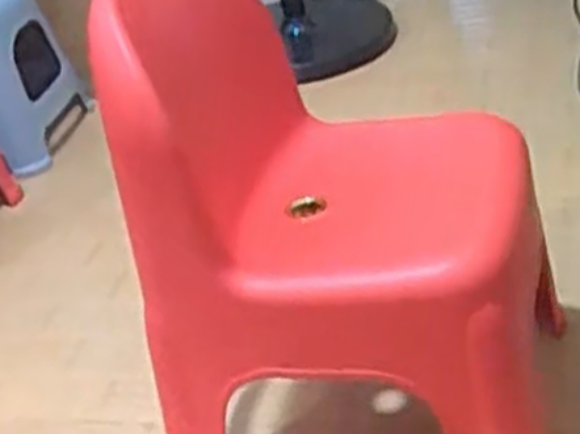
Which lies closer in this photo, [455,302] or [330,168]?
[455,302]

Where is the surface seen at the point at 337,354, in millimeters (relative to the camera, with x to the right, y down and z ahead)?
(45, 128, 939)

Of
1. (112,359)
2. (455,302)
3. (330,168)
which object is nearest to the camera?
(455,302)

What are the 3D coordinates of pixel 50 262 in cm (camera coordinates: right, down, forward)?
(-36.4, 7.1, 160.8)

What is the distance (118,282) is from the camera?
1.493 metres

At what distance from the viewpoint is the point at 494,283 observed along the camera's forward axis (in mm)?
852

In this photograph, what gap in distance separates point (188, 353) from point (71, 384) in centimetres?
46.9

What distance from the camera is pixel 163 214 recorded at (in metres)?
0.967

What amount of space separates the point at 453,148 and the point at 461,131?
33mm

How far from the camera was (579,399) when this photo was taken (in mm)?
1107

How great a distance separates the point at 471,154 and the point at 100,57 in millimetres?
447

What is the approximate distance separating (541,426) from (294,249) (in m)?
0.396

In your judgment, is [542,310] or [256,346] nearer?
[256,346]

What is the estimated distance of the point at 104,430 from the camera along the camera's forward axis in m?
1.286

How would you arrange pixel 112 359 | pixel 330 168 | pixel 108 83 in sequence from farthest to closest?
pixel 112 359 > pixel 330 168 > pixel 108 83

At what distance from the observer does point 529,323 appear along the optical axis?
4.179 ft

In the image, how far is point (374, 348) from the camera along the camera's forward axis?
921 mm

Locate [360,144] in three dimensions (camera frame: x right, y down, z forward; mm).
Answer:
(84, -86, 1203)

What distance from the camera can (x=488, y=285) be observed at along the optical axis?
33.56 inches

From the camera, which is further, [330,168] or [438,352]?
[330,168]

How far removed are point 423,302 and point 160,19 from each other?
0.482m

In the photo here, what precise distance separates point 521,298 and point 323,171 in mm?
301

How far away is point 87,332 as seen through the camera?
145.4 cm
